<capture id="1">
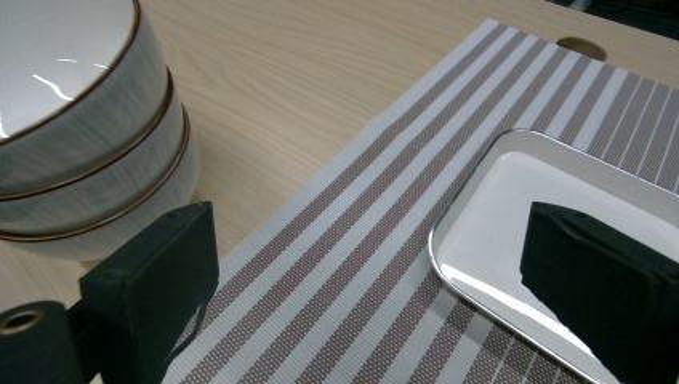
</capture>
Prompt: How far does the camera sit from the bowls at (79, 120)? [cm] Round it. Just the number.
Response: 13

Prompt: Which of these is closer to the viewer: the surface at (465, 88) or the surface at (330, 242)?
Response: surface at (330, 242)

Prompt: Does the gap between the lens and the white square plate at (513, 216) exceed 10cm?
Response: Yes.

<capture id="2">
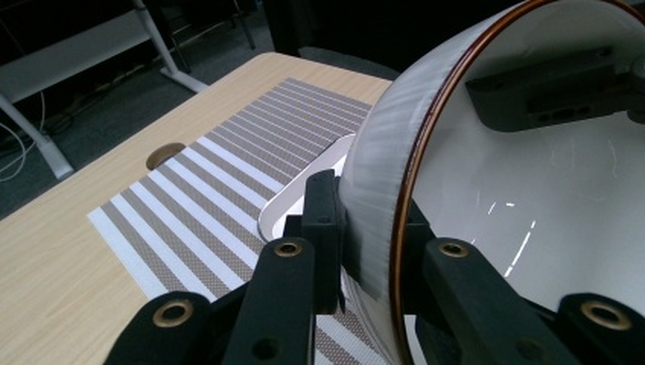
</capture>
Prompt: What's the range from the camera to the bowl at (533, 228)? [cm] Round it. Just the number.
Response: 15

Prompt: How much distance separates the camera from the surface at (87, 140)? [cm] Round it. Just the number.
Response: 164

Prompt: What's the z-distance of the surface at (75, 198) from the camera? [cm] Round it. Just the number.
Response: 37

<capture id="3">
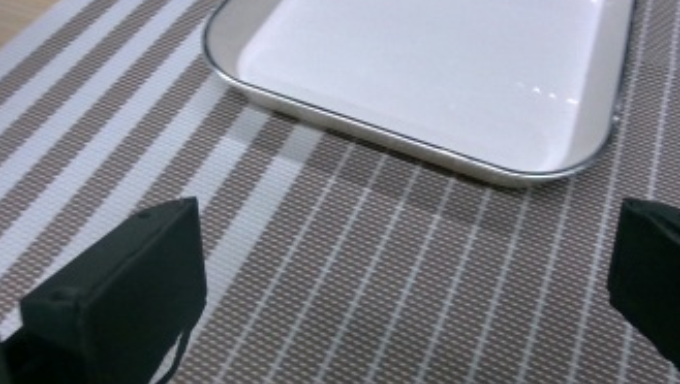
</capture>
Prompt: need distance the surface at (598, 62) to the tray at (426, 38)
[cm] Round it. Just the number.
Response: 7

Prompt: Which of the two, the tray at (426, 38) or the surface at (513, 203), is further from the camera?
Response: tray at (426, 38)

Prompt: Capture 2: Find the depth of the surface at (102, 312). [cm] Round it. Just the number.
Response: 26

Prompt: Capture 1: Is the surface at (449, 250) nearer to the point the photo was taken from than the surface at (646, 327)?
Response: No.

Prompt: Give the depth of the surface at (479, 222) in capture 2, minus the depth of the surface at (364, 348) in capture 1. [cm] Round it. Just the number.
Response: -4

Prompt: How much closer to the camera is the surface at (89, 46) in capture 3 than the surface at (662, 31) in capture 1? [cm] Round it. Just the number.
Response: 138

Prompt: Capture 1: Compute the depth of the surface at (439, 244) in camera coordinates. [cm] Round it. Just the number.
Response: 22

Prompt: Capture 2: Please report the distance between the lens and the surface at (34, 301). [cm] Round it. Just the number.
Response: 28

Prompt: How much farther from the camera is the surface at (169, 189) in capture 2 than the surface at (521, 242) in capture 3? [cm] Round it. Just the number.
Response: 21

